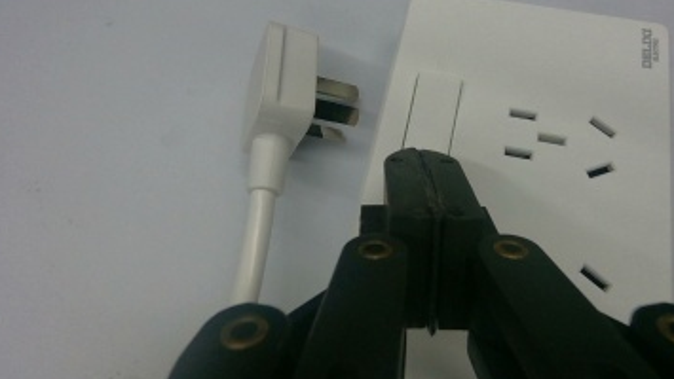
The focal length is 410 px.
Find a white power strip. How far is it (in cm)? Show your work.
Pixel: (528, 90)
Opposite edges: (378, 133), (669, 177)
Span in pixels = √((669 − 378)² + (177 − 133)²) = 294 px
Actual span ≈ 8.5 cm
Distance = focal length × actual span ÷ span in pixels = 410 × 8.5 ÷ 294 = 11.9 cm
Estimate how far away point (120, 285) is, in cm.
13.6
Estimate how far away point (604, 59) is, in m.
0.13
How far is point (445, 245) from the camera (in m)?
0.08
